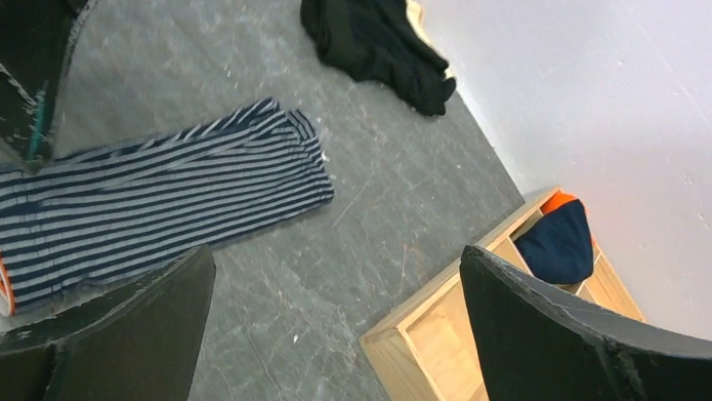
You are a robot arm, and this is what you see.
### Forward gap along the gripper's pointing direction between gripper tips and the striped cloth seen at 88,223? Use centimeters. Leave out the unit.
7.5

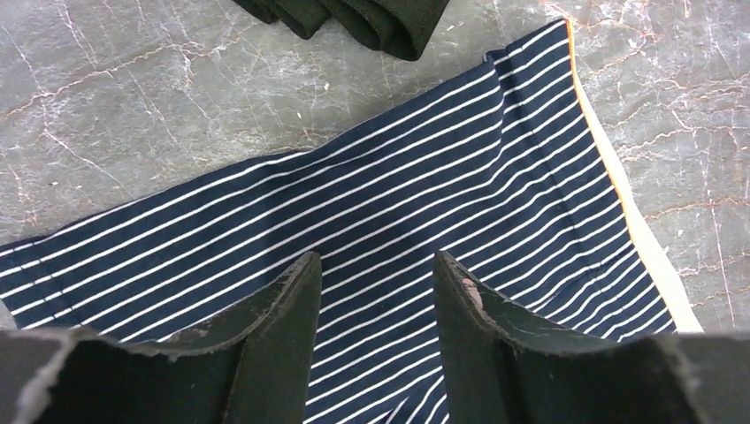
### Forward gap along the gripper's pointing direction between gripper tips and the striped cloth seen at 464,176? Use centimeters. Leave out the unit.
3.1

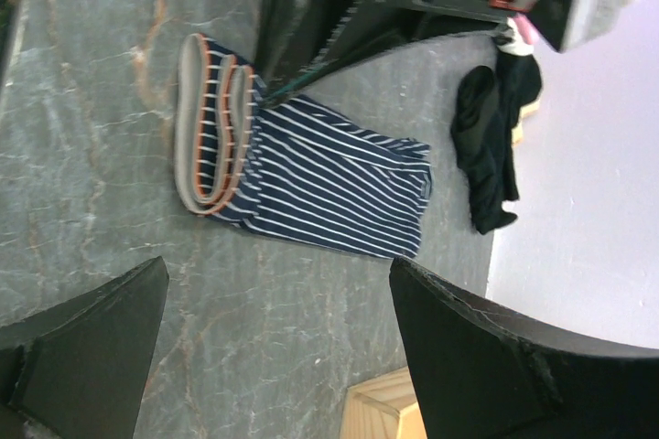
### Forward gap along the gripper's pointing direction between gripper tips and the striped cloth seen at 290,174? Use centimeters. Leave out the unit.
8.9

